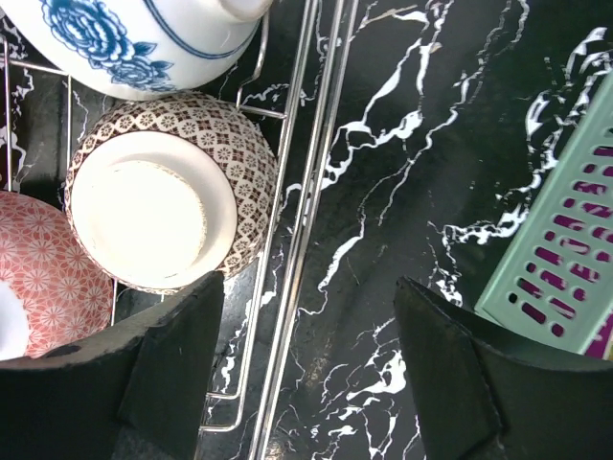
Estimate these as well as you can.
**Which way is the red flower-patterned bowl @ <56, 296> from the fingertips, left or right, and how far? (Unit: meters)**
0.131 m left

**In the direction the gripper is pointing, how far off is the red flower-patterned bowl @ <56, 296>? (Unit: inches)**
about 0.8 in

